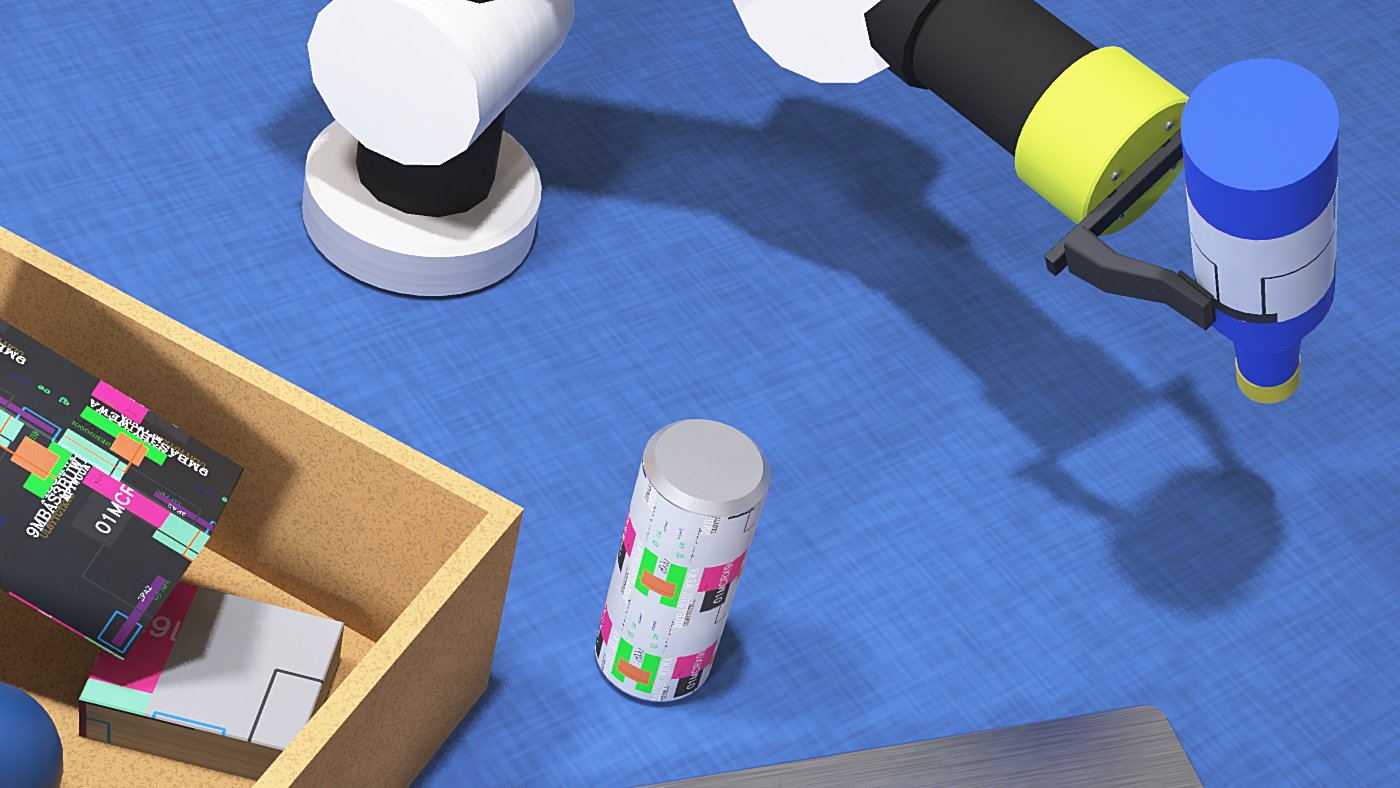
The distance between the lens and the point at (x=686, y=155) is 125 cm.
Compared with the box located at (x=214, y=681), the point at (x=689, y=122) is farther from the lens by 36 cm.
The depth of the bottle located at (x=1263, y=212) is 87 cm.
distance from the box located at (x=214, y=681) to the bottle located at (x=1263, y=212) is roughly 46 cm
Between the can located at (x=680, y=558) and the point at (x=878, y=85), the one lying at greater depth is the point at (x=878, y=85).
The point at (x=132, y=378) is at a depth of 94 cm.
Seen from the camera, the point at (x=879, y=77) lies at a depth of 134 cm.
